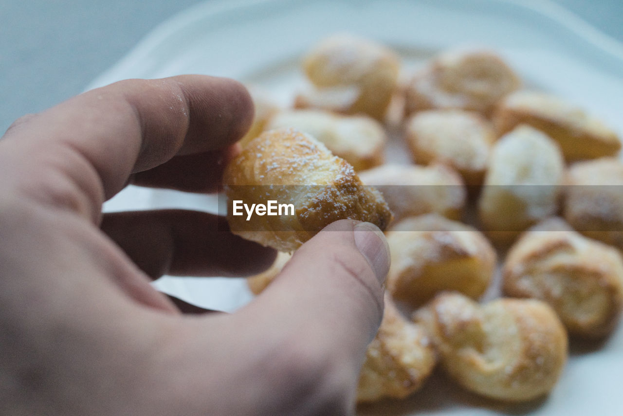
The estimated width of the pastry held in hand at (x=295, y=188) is 3.0 cm.
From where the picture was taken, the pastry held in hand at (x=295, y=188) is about 19.1 cm away.
